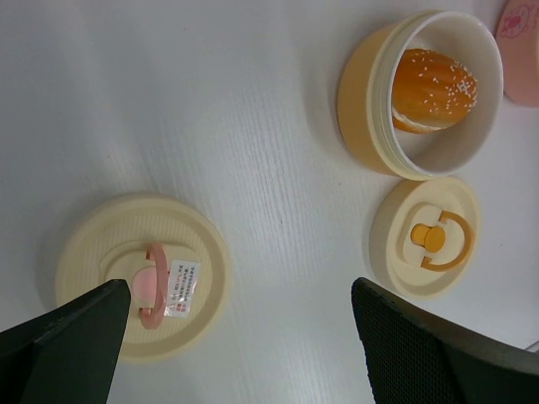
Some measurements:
Counting only the direction the gripper points, the orange-tan sesame-topped bun is ahead of the jaw tips by 16.2 cm.
Right now, the orange round bowl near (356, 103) is 18.6 cm from the gripper tips.
Measured sideways from the fingers, the position of the orange-tan sesame-topped bun is 12.9 cm to the right.
